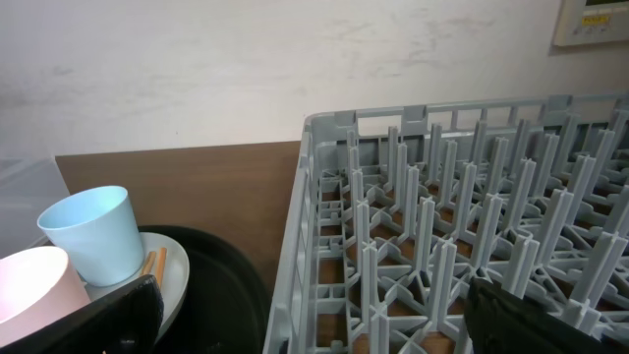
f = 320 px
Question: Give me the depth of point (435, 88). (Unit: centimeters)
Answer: Maybe 57.8 centimeters.

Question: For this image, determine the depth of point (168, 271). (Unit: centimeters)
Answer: About 33.0 centimeters from the camera.

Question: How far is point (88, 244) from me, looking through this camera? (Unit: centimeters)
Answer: Somewhere near 28.8 centimeters.

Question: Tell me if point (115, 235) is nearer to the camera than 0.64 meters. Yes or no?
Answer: yes

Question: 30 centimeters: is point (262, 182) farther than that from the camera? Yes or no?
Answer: yes

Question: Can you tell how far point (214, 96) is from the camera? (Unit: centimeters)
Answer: The depth is 60.5 centimeters.

